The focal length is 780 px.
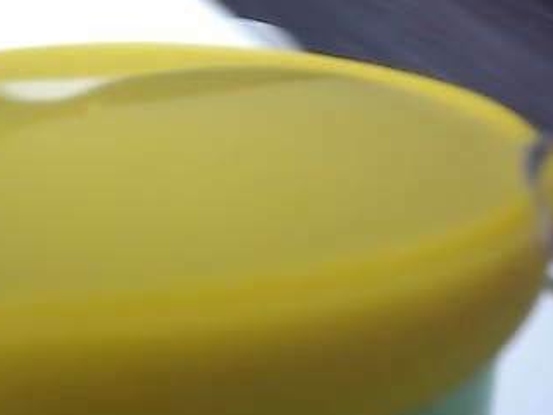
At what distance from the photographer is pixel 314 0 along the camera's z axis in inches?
43.75

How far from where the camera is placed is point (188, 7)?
1.150 ft

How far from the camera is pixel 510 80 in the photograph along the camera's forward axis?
972mm

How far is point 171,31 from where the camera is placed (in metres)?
0.353
